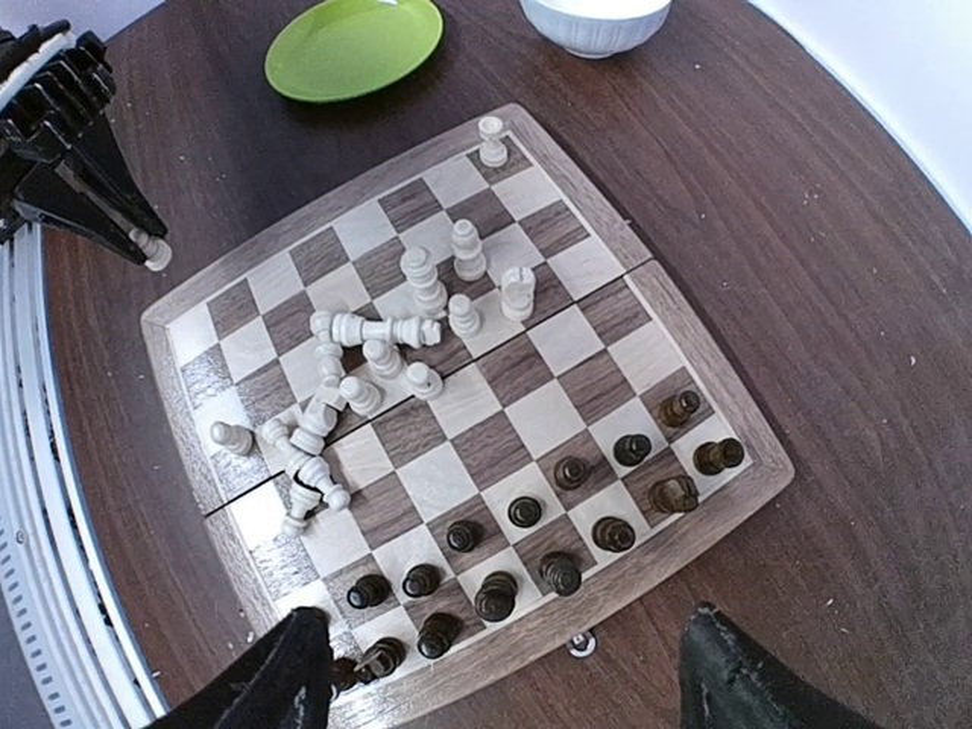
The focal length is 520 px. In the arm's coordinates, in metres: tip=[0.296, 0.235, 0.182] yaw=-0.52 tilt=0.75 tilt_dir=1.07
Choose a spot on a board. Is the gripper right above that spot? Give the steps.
Board: at (549, 388)
Spot straight below the gripper: (507, 586)
Offset right in the picture ≈ 0.021 m
Offset up in the picture ≈ 0.092 m
Picture right, in the arm's axes = (cos(yaw), sin(yaw)) = (cos(-0.52), sin(-0.52)) = (0.868, -0.497)
Picture up, in the arm's axes = (-sin(yaw), cos(yaw)) = (0.497, 0.868)
Move = offset right × picture right + offset up × picture up = 0.021 × (0.868, -0.497) + 0.092 × (0.497, 0.868) = (0.064, 0.069) m
Target = tip + move = (0.296, 0.235) + (0.064, 0.069) = (0.360, 0.304) m
Length of the move = √(0.064² + 0.069²) = 0.094 m
Lined up (within 0.02 m)? 0.094 ≥ 0.02, so no
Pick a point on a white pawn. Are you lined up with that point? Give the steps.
White pawn: at (234, 439)
Spot straight below the gripper: (507, 586)
Offset right in the picture ≈ -0.139 m
Offset up in the picture ≈ 0.063 m
Picture right, in the arm's axes = (cos(yaw), sin(yaw)) = (cos(-0.52), sin(-0.52)) = (0.868, -0.497)
Picture up, in the arm's axes = (-sin(yaw), cos(yaw)) = (0.497, 0.868)
Move = offset right × picture right + offset up × picture up = -0.139 × (0.868, -0.497) + 0.063 × (0.497, 0.868) = (-0.089, 0.124) m
Target = tip + move = (0.296, 0.235) + (-0.089, 0.124) = (0.207, 0.359) m
Length of the move = √((-0.089)² + 0.124²) = 0.153 m
Lined up (within 0.02 m)? 0.153 ≥ 0.02, so no
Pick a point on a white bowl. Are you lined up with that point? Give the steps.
White bowl: at (593, 29)
Spot straight below the gripper: (507, 586)
Offset right in the picture ≈ 0.066 m
Offset up in the picture ≈ 0.331 m
Picture right, in the arm's axes = (cos(yaw), sin(yaw)) = (cos(-0.52), sin(-0.52)) = (0.868, -0.497)
Picture up, in the arm's axes = (-sin(yaw), cos(yaw)) = (0.497, 0.868)
Move = offset right × picture right + offset up × picture up = 0.066 × (0.868, -0.497) + 0.331 × (0.497, 0.868) = (0.222, 0.255) m
Target = tip + move = (0.296, 0.235) + (0.222, 0.255) = (0.518, 0.490) m
Length of the move = √(0.222² + 0.255²) = 0.338 m
Lined up (within 0.02 m)? 0.338 ≥ 0.02, so no
